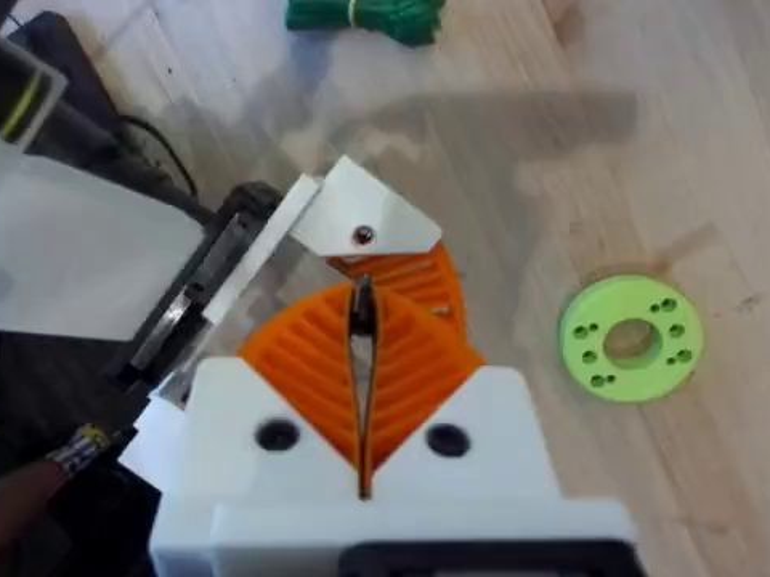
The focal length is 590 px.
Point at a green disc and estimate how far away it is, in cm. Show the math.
Location: (629, 297)
Endpoints: (632, 276), (632, 401)
Size in pixels = 401 − 276 = 125 px
Physical size ≈ 8.8 cm
Distance from the camera = focal length × physical size ÷ size in pixels = 590 × 8.8 ÷ 125 = 41.5 cm
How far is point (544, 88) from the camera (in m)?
0.379
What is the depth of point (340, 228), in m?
0.242
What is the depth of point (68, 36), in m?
0.404
